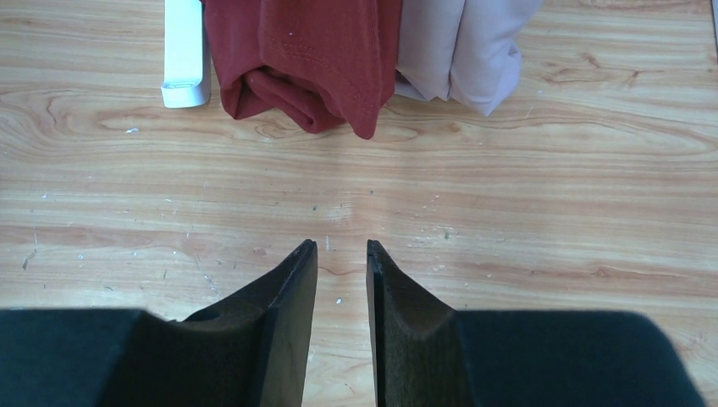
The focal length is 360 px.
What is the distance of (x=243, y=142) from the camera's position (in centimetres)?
28.9

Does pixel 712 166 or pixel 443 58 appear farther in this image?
pixel 712 166

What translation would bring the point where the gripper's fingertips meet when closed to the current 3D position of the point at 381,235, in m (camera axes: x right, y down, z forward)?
(0.026, 0.006, 0.129)

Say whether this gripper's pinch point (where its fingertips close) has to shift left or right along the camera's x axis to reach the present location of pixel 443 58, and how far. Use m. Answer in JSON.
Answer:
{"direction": "right", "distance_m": 0.053}

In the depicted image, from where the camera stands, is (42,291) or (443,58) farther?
(42,291)

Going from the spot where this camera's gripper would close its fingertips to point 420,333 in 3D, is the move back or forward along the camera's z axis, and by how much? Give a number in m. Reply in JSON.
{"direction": "back", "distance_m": 0.109}

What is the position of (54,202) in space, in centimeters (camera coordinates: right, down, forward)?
(-22.9, 0.1, 27.4)

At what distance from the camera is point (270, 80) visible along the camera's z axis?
0.250 metres

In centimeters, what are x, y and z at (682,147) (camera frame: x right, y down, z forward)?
(27.3, -4.5, 30.1)

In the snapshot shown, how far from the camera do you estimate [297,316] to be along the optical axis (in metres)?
0.099

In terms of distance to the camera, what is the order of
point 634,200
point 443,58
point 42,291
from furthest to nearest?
1. point 634,200
2. point 42,291
3. point 443,58

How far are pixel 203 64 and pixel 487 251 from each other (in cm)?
26.2

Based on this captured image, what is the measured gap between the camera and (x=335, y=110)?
9.33 inches

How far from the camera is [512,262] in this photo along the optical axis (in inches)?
10.93

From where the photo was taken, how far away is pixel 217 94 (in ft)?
0.969

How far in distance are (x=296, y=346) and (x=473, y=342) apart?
76 millimetres

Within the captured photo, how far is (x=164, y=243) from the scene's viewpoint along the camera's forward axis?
27.1 centimetres

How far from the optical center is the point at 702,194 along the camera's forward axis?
0.294m

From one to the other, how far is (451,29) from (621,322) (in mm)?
169

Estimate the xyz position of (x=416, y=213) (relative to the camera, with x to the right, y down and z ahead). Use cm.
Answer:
(4.7, 0.9, 28.2)

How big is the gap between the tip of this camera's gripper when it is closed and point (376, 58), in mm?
76

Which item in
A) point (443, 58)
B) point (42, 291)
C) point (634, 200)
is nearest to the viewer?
point (443, 58)

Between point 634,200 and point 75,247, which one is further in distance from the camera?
point 634,200

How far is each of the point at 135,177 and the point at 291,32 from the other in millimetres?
189

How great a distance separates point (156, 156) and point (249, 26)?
0.124m

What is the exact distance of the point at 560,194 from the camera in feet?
0.950

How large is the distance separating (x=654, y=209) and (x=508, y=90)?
0.174 metres
